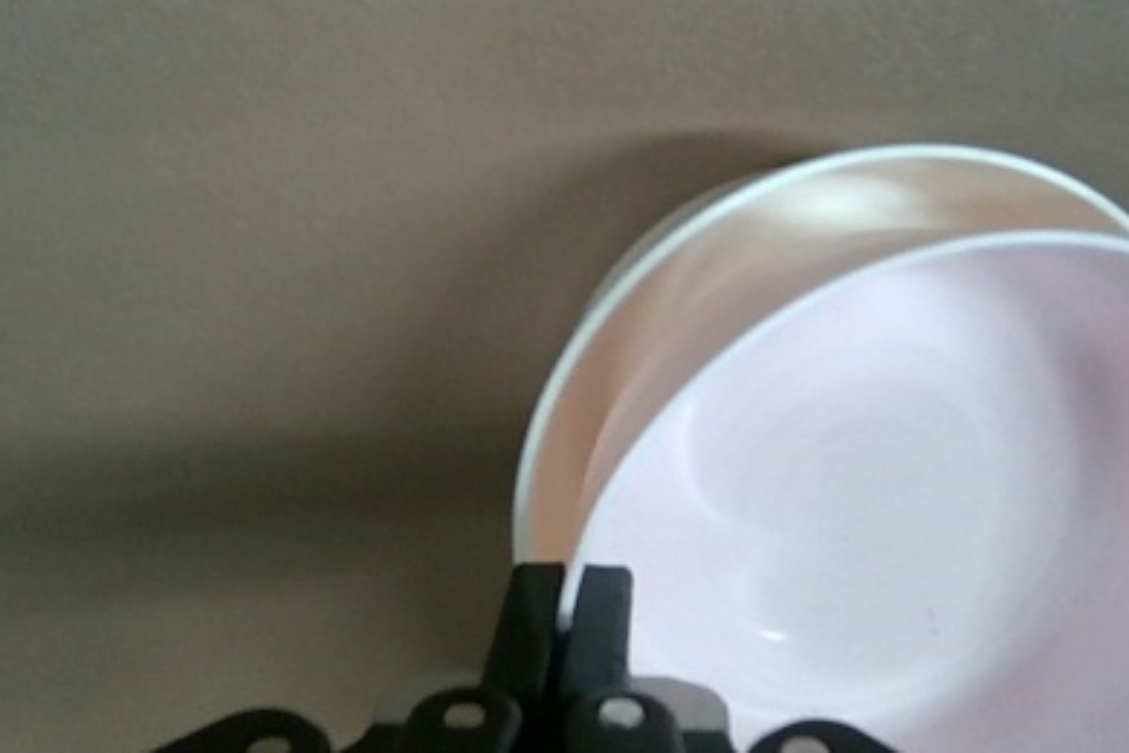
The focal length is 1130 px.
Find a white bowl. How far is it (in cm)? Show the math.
Position in the image: (719, 256)
Edge pixels: (524, 439), (1028, 161)
Span in the image = √((1028 - 524)² + (439 - 161)²) = 576 px
Physical span ≈ 10.3 cm
Depth = focal length · physical span / span in the image = 1130 · 10.3 / 576 = 20.2 cm
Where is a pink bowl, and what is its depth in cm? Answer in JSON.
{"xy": [979, 545], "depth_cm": 21.0}
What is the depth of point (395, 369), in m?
0.20
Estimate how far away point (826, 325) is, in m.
0.20
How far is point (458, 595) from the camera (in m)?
0.22
